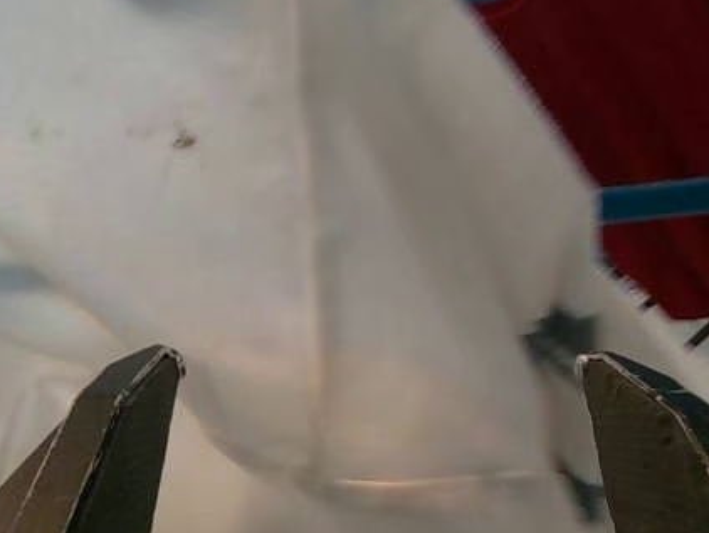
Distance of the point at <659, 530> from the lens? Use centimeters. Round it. The camera is 9 centimeters from the point at <659, 530>.
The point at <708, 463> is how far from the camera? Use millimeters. The point at <708, 463> sits about 79 millimeters away.
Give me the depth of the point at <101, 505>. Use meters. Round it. Around 0.08 meters.
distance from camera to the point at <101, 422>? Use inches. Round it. About 3 inches from the camera.
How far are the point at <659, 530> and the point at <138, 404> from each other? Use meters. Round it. They're about 0.07 meters apart.
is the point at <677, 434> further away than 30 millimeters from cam yes
